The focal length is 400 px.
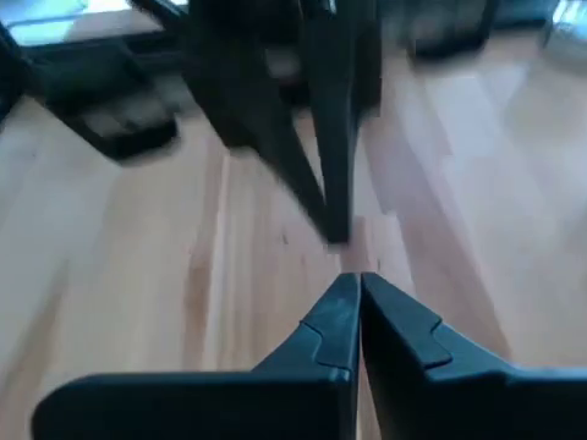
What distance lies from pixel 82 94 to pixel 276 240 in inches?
6.23

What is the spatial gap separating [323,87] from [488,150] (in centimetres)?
22.2

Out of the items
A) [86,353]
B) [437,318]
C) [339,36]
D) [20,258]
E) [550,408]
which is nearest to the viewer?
[550,408]

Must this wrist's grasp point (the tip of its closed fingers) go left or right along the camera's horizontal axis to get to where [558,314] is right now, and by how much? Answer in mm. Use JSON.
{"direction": "right", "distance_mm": 136}

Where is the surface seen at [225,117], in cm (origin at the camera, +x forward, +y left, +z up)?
(15.9, 2.6, 4.0)

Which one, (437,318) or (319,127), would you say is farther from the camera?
(319,127)

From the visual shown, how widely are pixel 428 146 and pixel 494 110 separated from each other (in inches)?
2.99

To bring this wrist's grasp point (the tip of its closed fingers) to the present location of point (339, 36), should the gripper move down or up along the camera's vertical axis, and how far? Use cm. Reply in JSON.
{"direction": "up", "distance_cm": 8.2}

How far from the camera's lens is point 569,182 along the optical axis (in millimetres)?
275

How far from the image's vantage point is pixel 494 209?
270mm

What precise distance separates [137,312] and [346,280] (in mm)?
205

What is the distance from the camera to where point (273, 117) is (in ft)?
0.461

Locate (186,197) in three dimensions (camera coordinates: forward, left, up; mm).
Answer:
(320, 83, 18)

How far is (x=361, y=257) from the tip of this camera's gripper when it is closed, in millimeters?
158

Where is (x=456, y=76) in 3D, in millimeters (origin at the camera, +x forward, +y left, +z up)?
(370, -157, 138)

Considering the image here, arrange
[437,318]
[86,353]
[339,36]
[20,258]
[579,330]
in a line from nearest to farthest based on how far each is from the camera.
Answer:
[437,318], [339,36], [579,330], [86,353], [20,258]

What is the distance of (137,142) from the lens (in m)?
0.183

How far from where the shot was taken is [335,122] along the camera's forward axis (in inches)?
5.35

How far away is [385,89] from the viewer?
0.371m

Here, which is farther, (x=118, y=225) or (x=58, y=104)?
(x=118, y=225)

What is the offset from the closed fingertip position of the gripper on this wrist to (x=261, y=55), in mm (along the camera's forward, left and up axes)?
(34, 31, 77)

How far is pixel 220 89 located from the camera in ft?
0.477

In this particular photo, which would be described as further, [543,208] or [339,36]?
[543,208]

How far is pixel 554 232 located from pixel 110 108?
26.8 cm

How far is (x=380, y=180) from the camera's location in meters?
0.302

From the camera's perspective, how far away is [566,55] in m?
0.354

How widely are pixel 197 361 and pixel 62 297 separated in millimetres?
112
